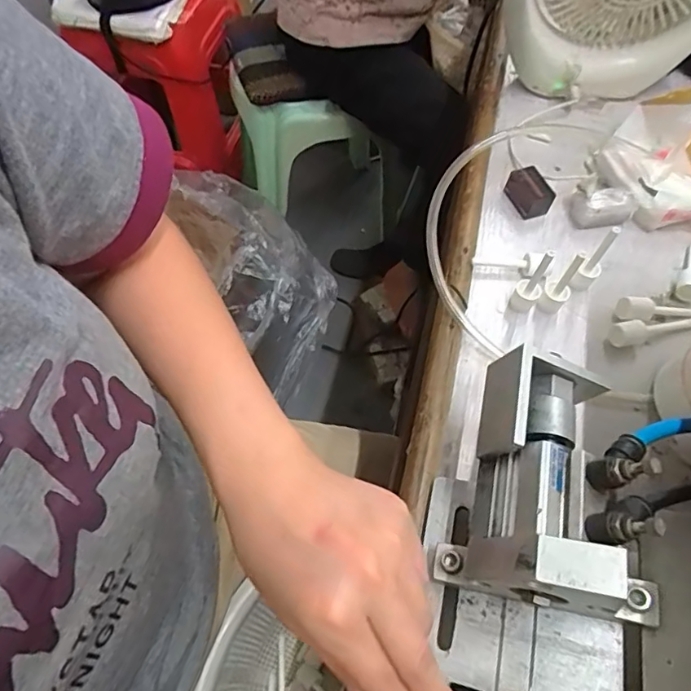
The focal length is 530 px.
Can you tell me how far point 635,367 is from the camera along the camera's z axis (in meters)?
0.40

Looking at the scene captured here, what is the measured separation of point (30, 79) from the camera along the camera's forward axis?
0.21 meters

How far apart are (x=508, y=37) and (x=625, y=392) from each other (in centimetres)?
37.3

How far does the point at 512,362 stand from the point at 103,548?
225 mm

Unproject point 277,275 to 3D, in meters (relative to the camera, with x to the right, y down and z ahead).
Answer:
(-0.095, -0.098, 0.748)

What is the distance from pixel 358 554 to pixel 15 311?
6.21 inches

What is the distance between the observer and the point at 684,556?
0.28 metres

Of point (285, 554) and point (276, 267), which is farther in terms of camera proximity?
point (276, 267)

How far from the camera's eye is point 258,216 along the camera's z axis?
0.88 metres

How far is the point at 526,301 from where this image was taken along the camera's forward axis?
414 millimetres

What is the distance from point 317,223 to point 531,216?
1.00 meters

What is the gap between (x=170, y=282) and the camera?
31.2cm

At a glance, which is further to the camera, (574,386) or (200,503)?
(200,503)

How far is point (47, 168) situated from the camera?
223 mm

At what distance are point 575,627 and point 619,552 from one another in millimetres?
75

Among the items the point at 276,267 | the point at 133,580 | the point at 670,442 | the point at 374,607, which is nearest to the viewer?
the point at 374,607

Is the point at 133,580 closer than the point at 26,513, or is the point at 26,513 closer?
the point at 26,513

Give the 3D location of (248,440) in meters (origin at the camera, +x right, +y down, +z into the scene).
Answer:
(-0.047, 0.046, 0.260)

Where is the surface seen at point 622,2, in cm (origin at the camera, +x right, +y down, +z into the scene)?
(24.7, -30.5, 47.6)

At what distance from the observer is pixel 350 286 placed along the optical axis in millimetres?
1276

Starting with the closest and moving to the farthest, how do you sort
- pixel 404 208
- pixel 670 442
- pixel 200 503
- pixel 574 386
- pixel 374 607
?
pixel 374 607
pixel 574 386
pixel 670 442
pixel 200 503
pixel 404 208

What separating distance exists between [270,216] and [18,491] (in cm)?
74.7

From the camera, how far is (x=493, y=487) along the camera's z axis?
0.936ft
